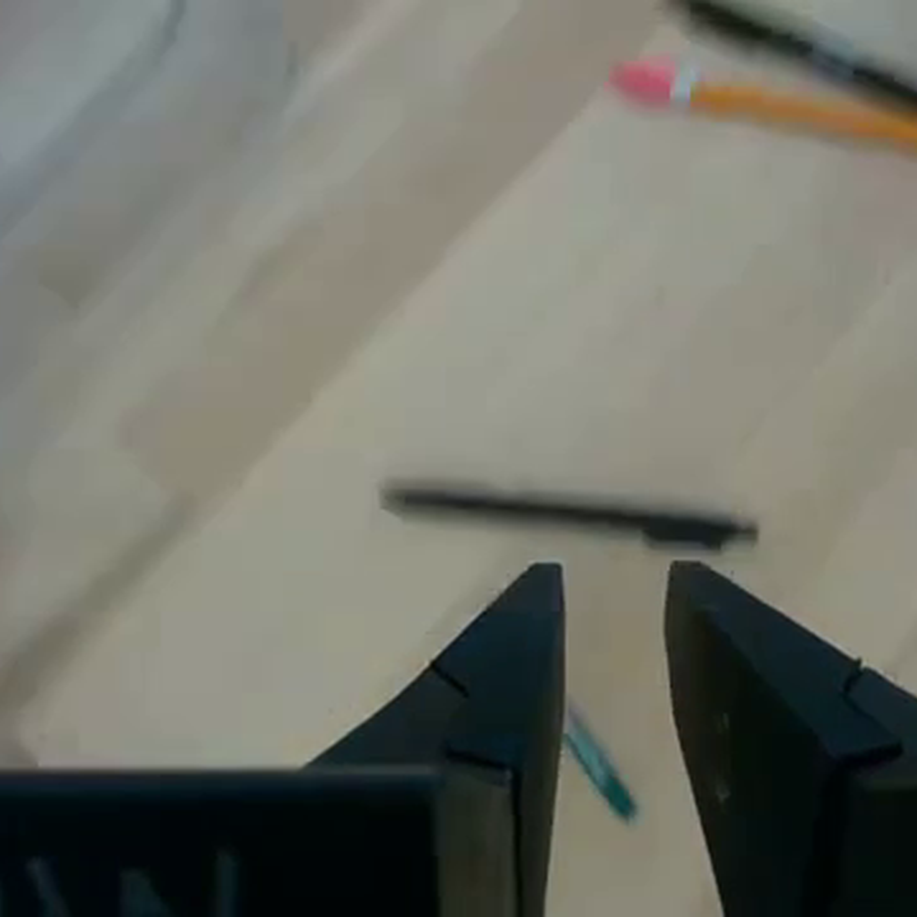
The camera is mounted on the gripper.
Which vertical direction in the image leads the gripper toward the green crayon @ (597, 762)?
A. up B. down
Answer: B.
Would the fingertips end up short of the green crayon @ (597, 762) if the gripper moved forward exactly 9 centimetres?
A. Yes B. No
Answer: A.
If someone slid the black pen @ (571, 518) over to the green crayon @ (597, 762), would it travel up or down in the frame?
A. down B. up
Answer: A.
After a forward step of 8 centimetres, would the gripper's fingertips sit beyond the black pen @ (571, 518)?
A. Yes B. No
Answer: B.
